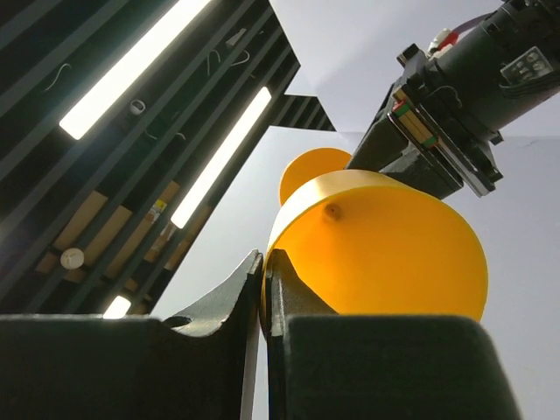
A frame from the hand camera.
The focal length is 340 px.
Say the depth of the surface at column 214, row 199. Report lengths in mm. Roughly 2510 mm
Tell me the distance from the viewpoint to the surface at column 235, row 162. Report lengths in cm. Roughly 261.8 cm
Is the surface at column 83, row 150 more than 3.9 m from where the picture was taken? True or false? False
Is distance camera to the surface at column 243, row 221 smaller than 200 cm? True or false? True
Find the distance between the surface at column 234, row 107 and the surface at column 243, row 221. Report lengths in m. Roughly 1.732 m
